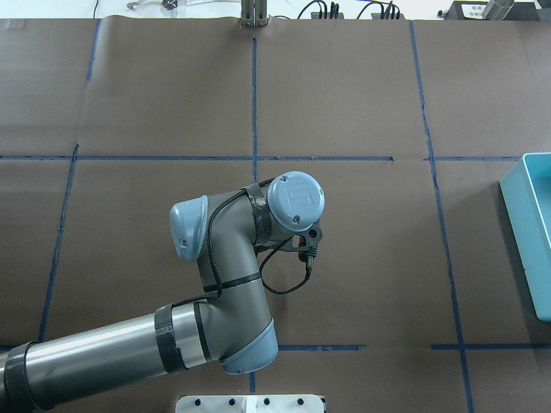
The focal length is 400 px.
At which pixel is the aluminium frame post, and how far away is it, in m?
(253, 12), 0.991 m
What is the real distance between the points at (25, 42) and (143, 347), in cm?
92.3
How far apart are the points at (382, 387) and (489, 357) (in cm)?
21.5
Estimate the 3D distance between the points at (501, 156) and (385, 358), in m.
0.524
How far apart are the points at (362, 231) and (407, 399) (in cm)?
32.3
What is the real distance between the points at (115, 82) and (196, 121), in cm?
23.0
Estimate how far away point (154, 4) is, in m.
1.200
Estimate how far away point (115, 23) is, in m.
1.023
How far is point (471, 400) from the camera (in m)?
0.730
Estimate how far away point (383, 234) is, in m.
0.837
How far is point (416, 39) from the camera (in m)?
1.023
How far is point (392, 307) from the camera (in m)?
0.789
